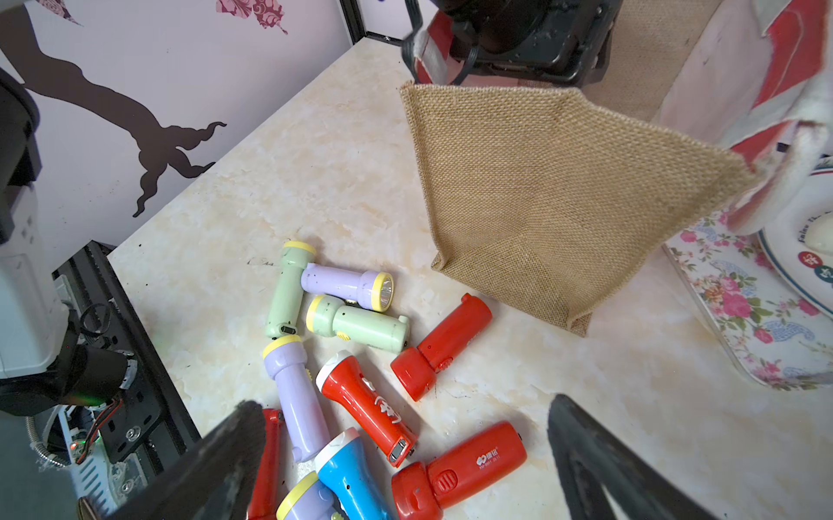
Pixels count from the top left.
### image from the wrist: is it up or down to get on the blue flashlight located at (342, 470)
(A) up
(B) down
(B) down

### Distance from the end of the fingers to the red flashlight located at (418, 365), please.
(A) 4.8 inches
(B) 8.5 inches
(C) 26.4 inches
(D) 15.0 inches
(B) 8.5 inches

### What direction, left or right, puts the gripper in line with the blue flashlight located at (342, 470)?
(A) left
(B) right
(A) left

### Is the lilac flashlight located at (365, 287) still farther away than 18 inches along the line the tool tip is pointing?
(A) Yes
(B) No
(B) No

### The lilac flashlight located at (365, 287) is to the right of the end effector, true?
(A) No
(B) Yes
(A) No

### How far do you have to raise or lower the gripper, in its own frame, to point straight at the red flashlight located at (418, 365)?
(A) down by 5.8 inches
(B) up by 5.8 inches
(A) down by 5.8 inches

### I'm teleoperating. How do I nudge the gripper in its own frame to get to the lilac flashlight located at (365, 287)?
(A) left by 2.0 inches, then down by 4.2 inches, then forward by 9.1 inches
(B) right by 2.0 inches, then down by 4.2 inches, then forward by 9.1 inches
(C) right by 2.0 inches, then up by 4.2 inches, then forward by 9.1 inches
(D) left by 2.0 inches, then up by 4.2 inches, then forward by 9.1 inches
(A) left by 2.0 inches, then down by 4.2 inches, then forward by 9.1 inches

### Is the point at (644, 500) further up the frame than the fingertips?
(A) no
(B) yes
(A) no

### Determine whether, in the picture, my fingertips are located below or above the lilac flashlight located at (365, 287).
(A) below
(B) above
(A) below

